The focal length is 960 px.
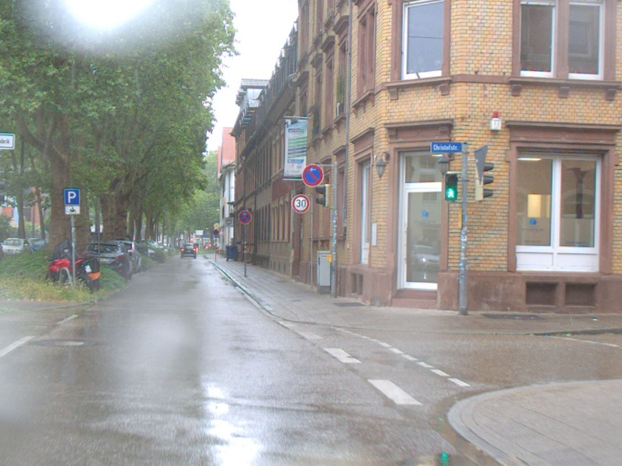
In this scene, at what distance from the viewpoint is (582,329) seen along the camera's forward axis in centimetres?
1886

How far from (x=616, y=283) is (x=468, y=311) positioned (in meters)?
3.63

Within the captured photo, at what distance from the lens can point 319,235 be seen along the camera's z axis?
107ft

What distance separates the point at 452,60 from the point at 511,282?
4.80 m

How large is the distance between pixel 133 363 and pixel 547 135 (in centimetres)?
1325

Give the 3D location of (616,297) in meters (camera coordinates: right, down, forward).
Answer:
(6.70, 1.36, 21.89)

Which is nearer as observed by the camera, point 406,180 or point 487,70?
point 487,70

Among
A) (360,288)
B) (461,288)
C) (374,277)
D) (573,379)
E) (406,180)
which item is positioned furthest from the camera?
(406,180)

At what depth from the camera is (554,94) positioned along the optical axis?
2176 centimetres

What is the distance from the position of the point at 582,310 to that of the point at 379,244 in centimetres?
462

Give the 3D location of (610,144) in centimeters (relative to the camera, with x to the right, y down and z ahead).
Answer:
(655, -185, 2193)

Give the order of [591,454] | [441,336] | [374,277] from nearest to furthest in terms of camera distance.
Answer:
[591,454]
[441,336]
[374,277]

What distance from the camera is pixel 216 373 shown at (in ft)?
35.2

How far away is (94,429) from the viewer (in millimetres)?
7493

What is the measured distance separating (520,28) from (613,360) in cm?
1024

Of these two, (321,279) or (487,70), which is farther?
(321,279)

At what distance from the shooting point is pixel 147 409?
8325mm

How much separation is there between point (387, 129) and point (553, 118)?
3.61 meters

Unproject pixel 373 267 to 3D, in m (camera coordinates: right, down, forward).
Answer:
(1.46, 0.79, 23.07)

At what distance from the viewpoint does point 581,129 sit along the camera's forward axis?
2132cm

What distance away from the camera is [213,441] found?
23.5 ft

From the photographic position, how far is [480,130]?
21.4 meters

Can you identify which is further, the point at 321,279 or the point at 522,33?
the point at 321,279
